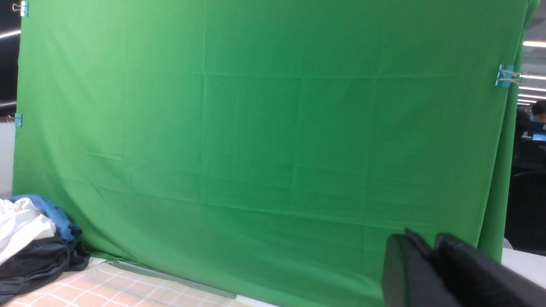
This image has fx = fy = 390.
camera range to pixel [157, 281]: 29.1 inches
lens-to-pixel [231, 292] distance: 28.8 inches
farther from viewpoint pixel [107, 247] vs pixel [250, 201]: pixel [107, 247]
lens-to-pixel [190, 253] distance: 29.1 inches
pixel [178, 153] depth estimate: 27.8 inches
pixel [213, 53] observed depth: 25.7 inches
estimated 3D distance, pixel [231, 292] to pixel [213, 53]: 17.3 inches
